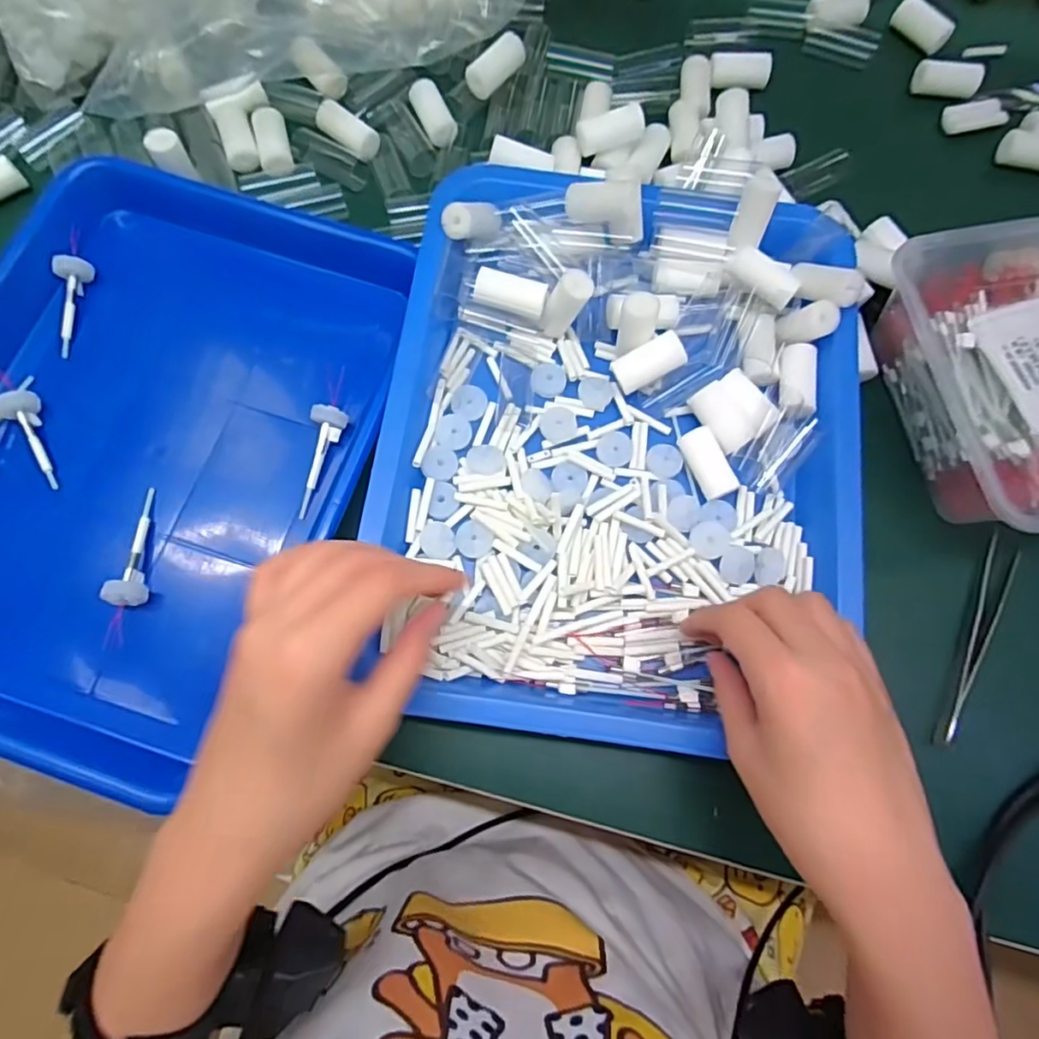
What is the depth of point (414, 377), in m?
0.32
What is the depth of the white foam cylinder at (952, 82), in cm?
43.7
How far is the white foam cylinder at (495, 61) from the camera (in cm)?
41.3
